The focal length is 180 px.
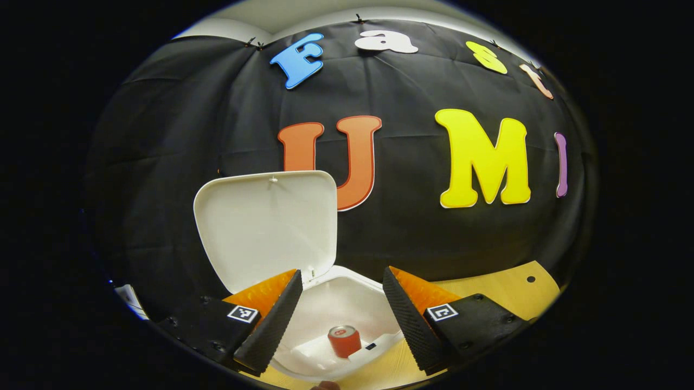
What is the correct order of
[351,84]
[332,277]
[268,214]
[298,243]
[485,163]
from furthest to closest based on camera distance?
[351,84], [485,163], [332,277], [298,243], [268,214]

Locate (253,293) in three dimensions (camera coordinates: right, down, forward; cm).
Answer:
(-6.4, 7.2, 9.0)

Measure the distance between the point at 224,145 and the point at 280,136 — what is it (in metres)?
0.24

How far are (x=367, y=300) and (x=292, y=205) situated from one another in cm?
20.8

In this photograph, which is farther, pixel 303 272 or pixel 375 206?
pixel 375 206

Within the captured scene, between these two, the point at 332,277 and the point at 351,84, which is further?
the point at 351,84

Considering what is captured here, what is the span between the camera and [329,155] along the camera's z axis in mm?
460

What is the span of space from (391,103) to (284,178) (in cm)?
39.1

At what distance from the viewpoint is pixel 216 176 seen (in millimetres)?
505

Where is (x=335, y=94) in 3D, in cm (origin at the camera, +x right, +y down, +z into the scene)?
(-3.3, -35.4, 42.2)

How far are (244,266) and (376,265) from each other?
0.41m

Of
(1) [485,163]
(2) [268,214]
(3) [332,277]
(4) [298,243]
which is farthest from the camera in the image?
(1) [485,163]

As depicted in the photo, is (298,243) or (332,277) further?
(332,277)

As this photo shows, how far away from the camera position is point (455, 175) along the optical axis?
1.244 ft

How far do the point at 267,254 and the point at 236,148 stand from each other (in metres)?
0.51

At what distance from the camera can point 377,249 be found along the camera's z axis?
0.48 m

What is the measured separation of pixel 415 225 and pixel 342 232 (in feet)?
0.68

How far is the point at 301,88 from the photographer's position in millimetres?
439

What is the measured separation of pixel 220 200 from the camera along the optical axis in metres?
0.14

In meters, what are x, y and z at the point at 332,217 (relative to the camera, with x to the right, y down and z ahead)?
(-0.021, 0.028, 0.251)

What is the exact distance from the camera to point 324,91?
42.7 centimetres

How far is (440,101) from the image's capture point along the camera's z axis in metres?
0.35

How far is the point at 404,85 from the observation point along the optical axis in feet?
1.21
